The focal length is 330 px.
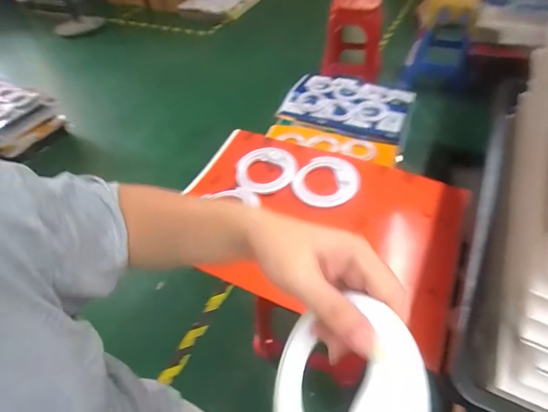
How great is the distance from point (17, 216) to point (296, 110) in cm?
141.1

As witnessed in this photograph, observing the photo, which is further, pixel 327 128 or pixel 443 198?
pixel 327 128

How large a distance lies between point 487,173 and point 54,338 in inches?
19.35

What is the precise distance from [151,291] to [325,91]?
45.56 inches

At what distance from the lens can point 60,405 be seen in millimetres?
227

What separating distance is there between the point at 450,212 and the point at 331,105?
999mm

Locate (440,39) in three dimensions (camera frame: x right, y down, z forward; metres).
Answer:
(0.925, -0.922, 1.827)

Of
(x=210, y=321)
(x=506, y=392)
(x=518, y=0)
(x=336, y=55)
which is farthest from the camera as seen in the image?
(x=336, y=55)

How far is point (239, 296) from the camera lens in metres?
1.168

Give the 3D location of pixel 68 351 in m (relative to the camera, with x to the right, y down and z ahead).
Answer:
(-0.143, 0.102, 0.235)

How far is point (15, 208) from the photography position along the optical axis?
197 millimetres

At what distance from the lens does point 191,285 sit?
1261 mm

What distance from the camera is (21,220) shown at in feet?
0.660

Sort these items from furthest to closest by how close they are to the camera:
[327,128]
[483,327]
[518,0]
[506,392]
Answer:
[327,128]
[518,0]
[483,327]
[506,392]

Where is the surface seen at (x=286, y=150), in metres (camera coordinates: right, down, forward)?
(0.030, -0.130, 0.774)

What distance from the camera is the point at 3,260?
189mm

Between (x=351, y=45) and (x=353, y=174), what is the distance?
1.716 meters

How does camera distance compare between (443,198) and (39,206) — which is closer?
(39,206)

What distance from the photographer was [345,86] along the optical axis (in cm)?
159.2

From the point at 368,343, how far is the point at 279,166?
1.899 ft

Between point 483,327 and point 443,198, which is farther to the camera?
point 443,198

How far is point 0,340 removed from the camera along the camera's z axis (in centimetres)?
18.5

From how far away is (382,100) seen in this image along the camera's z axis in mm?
1484
